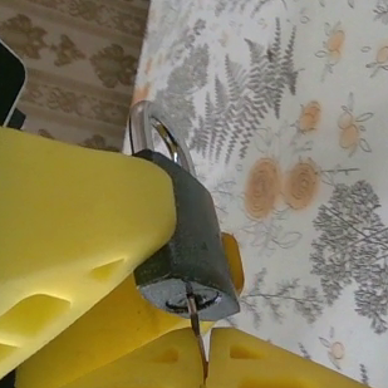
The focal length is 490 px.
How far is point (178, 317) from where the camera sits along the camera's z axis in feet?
0.341

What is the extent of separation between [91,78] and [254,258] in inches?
19.50

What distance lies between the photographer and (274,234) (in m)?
0.290

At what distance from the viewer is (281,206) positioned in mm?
288

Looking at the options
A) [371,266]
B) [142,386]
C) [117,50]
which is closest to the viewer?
[142,386]

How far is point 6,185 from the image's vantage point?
3.27 inches

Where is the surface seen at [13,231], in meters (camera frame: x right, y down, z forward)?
(-0.029, 0.006, 0.079)

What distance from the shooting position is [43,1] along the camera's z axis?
0.687 metres

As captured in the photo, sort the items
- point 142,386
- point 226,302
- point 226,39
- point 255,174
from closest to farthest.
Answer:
point 142,386 < point 226,302 < point 255,174 < point 226,39

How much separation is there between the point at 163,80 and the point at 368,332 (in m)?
0.397

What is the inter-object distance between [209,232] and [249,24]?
309mm

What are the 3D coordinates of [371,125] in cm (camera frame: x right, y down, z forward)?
(8.5, -3.3, 23.0)

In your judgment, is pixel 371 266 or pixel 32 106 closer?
pixel 371 266

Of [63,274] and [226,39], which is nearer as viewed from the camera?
[63,274]

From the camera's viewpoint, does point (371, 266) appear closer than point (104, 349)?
No

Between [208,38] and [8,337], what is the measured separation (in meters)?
0.400

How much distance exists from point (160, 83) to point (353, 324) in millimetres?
399

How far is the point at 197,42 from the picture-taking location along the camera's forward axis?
46.8 cm

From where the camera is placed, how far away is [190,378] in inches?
2.90

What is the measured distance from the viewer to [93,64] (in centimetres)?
71.5

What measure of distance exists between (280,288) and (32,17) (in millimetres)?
576

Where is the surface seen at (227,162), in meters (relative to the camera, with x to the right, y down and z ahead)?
(0.025, -0.023, 0.361)

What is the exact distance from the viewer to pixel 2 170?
0.085 m
